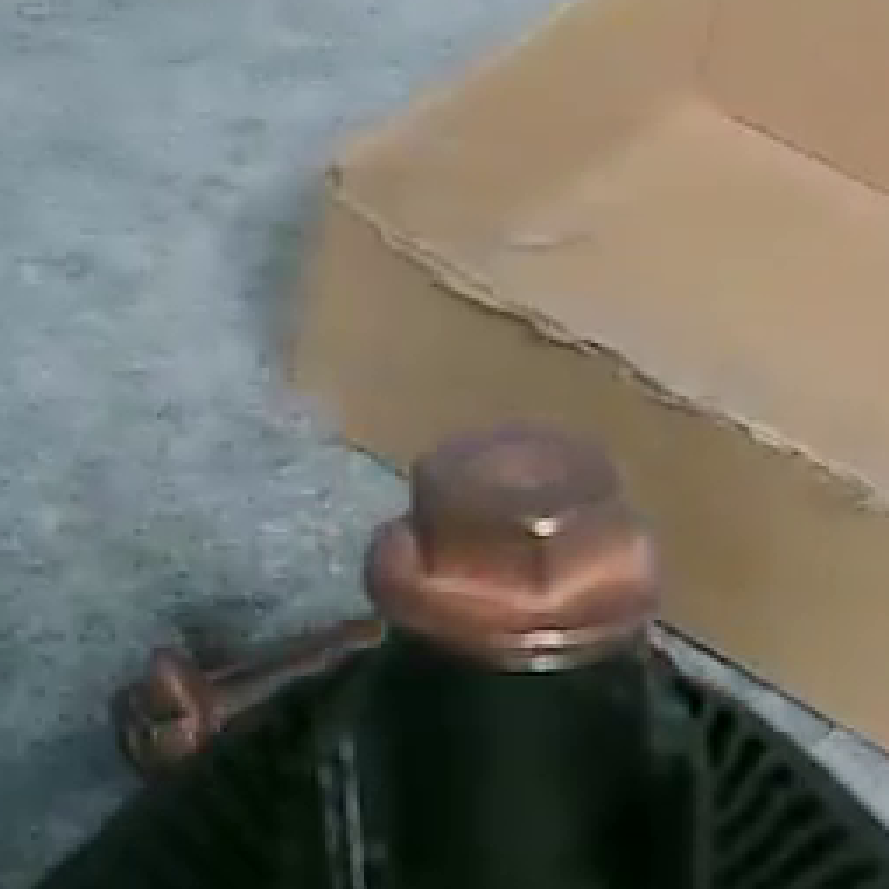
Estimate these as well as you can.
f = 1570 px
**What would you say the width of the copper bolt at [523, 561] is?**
20 millimetres

